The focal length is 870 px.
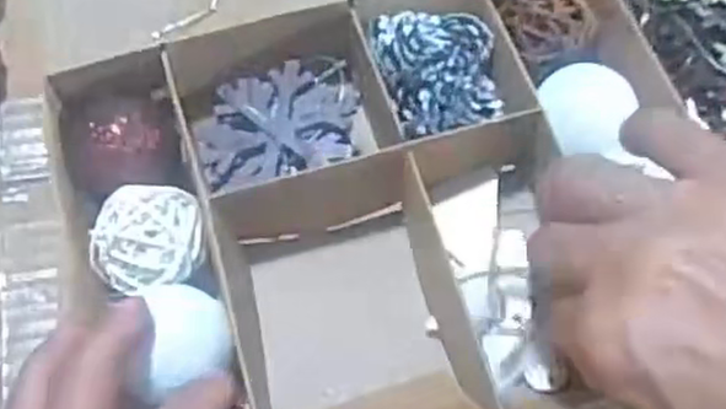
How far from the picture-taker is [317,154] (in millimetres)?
314

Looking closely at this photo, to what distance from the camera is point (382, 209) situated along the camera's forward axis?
1.074 feet

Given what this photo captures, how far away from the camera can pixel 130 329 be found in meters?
0.254

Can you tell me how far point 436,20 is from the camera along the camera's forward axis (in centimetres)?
31.6

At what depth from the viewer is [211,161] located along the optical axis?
12.57 inches

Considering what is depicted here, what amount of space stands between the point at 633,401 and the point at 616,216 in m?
0.049

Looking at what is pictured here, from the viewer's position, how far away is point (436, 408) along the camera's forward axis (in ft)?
0.974

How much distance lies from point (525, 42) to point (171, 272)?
0.502 ft

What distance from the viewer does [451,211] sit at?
1.058ft

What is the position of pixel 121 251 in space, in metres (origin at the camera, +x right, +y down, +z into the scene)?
(-0.080, 0.016, 0.285)

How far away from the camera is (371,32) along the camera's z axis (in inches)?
12.49

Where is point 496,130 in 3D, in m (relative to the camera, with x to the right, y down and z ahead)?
(0.050, -0.027, 0.327)

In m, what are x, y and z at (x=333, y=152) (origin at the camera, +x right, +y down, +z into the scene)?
(-0.011, -0.018, 0.315)

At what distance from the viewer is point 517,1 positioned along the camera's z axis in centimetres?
32.8
